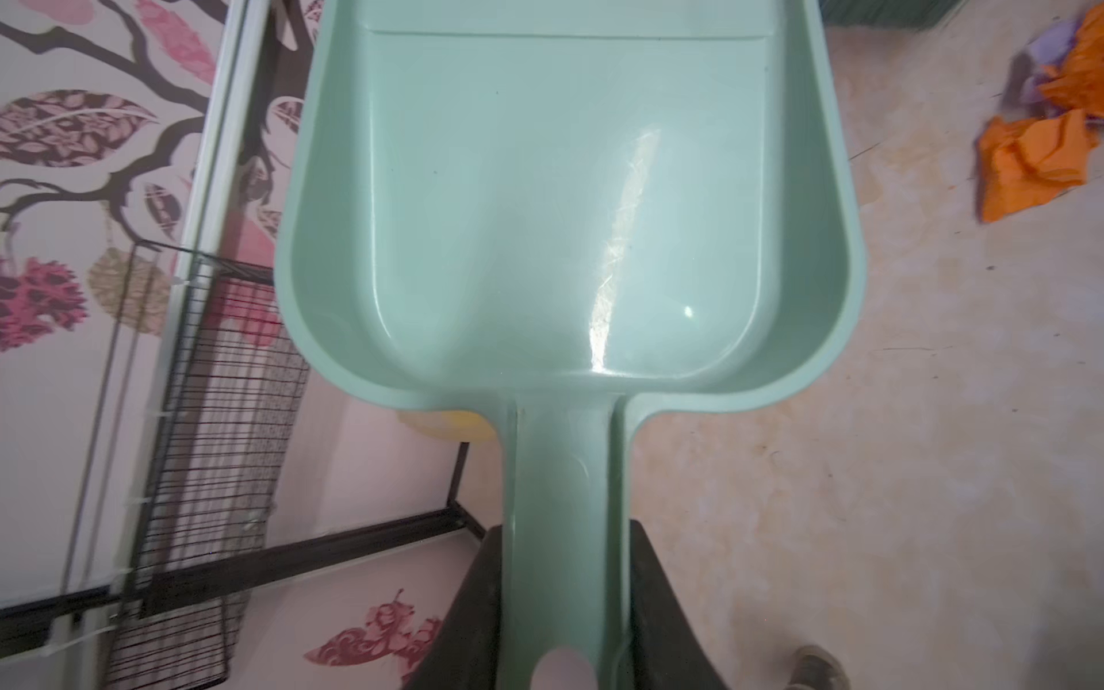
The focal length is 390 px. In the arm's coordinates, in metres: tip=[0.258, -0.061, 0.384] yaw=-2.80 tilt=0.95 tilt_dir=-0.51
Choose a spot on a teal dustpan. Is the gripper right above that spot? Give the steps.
Teal dustpan: at (569, 250)
Spot straight below the gripper: (818, 445)
Error right in the picture: about -0.009 m
Error up in the picture: about 0.081 m
Picture right, in the arm's axes = (cos(yaw), sin(yaw)) = (cos(-2.80), sin(-2.80)) = (-0.942, -0.335)
Picture up, in the arm's axes = (-sin(yaw), cos(yaw)) = (0.335, -0.942)
Move = error right * picture right + error up * picture up = -0.009 * (-0.942, -0.335) + 0.081 * (0.335, -0.942) = (0.036, -0.073) m
New position = tip + move = (0.258, -0.061) + (0.036, -0.073) = (0.294, -0.134) m
Distance to move = sqrt(0.036^2 + (-0.073)^2) = 0.081 m
Lined up (within 0.02 m)? 0.081 >= 0.02, so no
